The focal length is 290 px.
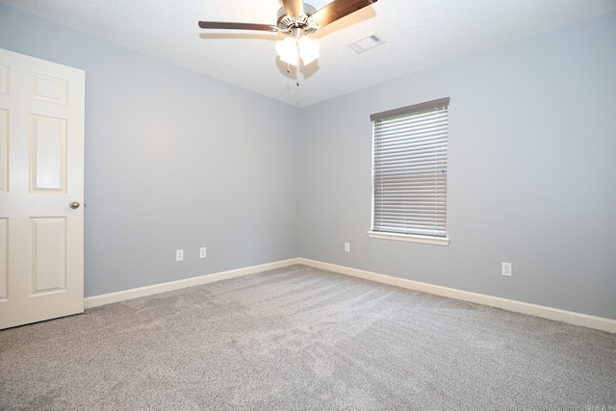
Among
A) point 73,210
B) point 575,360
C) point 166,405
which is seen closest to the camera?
point 166,405

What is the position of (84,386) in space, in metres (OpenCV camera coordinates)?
(-1.17, 0.94, 1.52)

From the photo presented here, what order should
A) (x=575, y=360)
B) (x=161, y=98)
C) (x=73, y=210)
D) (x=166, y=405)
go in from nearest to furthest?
(x=166, y=405)
(x=575, y=360)
(x=73, y=210)
(x=161, y=98)

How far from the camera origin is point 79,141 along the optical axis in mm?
2467

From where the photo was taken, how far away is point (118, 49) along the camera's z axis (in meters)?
2.79

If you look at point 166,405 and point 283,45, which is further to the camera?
point 283,45

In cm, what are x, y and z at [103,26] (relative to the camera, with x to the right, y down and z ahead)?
(-174, -152, 249)

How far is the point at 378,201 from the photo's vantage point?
366cm

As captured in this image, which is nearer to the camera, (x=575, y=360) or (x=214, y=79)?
(x=575, y=360)

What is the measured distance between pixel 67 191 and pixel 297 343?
7.33 feet

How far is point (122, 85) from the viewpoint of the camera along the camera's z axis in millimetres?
2820

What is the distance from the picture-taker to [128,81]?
2855mm

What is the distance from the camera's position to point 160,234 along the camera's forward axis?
311 cm

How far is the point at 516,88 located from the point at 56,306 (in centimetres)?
437

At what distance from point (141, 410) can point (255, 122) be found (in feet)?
11.0

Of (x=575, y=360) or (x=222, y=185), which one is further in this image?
(x=222, y=185)

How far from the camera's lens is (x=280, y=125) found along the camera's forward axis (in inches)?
169

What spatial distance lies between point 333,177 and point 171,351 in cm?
287

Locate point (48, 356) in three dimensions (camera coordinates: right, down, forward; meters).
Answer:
(-1.60, 0.93, 1.80)

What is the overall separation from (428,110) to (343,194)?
1.47m

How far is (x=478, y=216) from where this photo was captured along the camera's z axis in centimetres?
287

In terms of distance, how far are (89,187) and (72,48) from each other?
1.21 metres

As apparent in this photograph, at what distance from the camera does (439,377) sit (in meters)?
1.64
